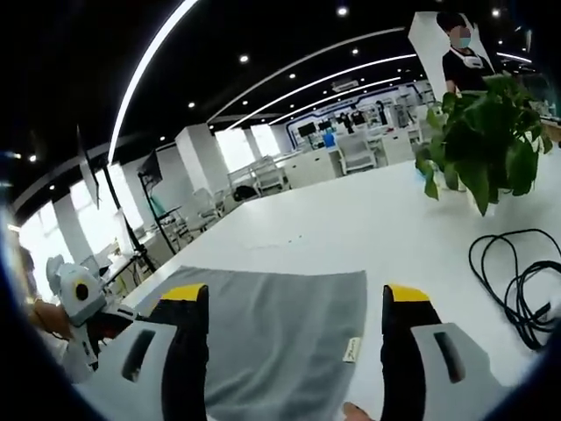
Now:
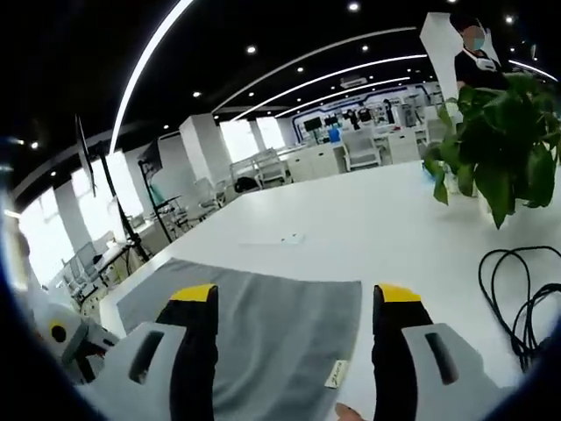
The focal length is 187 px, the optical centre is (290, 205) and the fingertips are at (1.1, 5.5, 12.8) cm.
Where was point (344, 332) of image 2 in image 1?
[355, 317]
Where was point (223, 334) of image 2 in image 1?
[243, 330]
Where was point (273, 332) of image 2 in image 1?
[287, 326]
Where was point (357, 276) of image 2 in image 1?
[360, 267]
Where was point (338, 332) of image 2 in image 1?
[349, 317]
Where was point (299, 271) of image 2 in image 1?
[307, 268]
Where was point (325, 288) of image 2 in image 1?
[333, 280]
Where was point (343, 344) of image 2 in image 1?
[354, 328]
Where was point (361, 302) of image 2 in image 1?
[367, 289]
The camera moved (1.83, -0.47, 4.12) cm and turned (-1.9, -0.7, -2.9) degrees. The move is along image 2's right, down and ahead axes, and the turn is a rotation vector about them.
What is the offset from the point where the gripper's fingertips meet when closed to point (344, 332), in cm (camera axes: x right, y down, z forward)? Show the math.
Match in image 1: (355, 317)
Lens distortion: too large to triangulate
Depth by eye ≈ 20.0 cm
Right of the camera ≈ 7.3 cm
Down from the camera ≈ 17.2 cm
Offset = (right, down, depth) - fingertips = (7.3, 17.2, 20.0) - (1.1, 5.5, 12.8) = (6.2, 11.7, 7.2) cm
Is that point where the fingertips would close? no
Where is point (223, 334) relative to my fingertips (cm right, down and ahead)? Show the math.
Match in image 1: (243, 330)
Lens distortion: too large to triangulate
Depth by eye ≈ 24.6 cm
Right of the camera ≈ -11.5 cm
Down from the camera ≈ 22.1 cm
Offset = (right, down, depth) - fingertips = (-11.5, 22.1, 24.6) - (1.1, 5.5, 12.8) = (-12.6, 16.6, 11.8) cm
Is that point where the fingertips would close? no
